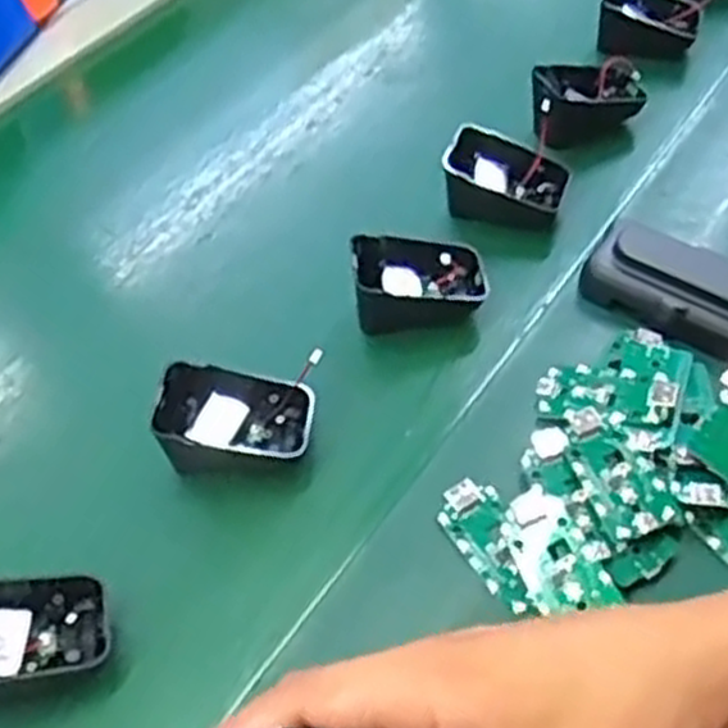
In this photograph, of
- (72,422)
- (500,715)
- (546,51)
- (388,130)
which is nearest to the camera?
(500,715)

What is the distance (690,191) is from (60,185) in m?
0.470

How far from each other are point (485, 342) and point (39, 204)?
0.392 metres

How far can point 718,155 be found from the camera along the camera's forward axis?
588mm

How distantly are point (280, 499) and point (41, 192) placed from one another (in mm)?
395

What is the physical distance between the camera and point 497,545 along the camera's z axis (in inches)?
16.57

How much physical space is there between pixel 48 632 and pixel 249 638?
0.262ft

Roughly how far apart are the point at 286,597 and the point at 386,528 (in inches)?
2.05

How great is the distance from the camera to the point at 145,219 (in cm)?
60.3

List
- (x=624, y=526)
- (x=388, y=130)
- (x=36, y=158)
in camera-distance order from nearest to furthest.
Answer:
1. (x=624, y=526)
2. (x=388, y=130)
3. (x=36, y=158)

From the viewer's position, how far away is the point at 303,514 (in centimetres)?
46.3

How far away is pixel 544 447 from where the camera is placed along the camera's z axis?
44.4 cm

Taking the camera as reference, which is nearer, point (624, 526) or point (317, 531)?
point (624, 526)

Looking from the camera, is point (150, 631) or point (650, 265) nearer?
point (150, 631)

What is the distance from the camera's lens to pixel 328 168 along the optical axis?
630mm

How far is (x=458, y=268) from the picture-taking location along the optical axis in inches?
20.85

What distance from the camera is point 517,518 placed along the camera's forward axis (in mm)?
420

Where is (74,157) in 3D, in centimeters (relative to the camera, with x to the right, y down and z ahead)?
(-22.2, -16.1, 79.3)

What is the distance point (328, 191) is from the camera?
0.622m

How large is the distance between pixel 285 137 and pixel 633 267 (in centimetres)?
25.5

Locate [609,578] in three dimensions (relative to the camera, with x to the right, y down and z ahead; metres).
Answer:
(0.101, 0.088, 0.403)

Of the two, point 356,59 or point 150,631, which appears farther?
point 356,59

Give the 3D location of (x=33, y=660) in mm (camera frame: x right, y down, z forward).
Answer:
(-129, 117, 406)
